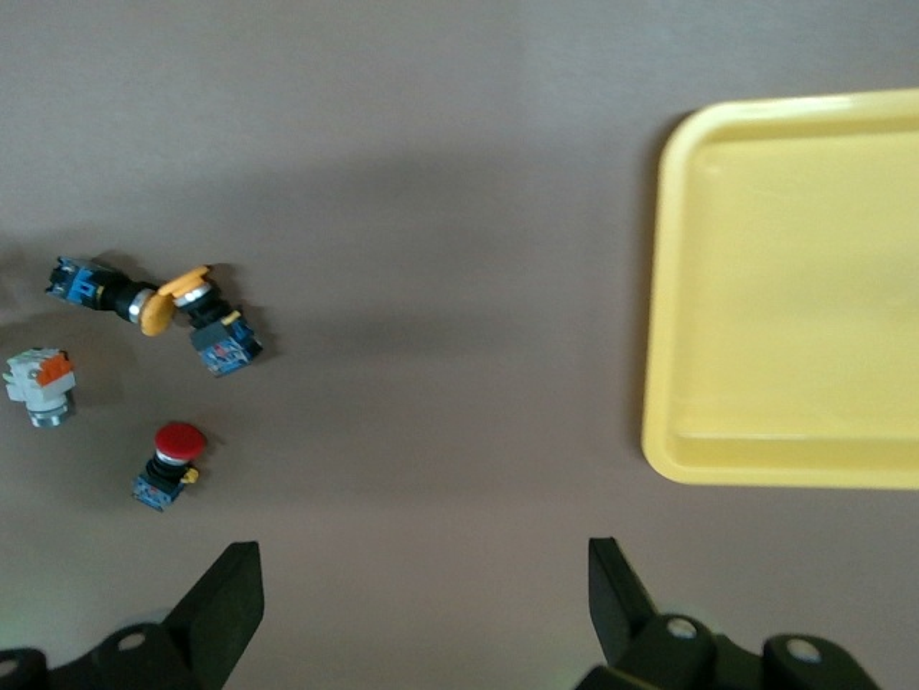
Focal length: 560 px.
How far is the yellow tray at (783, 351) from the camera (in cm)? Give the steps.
Physical size ≈ 26.2 cm
Edges: (781, 99), (781, 483)
Size in the image = 483 − 99 = 384 px
Distance from the camera = focal length × physical size / size in the image = 560 × 26.2 / 384 = 38.2 cm
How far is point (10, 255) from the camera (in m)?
0.441
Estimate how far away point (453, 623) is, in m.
0.537
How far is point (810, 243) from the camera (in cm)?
36.5
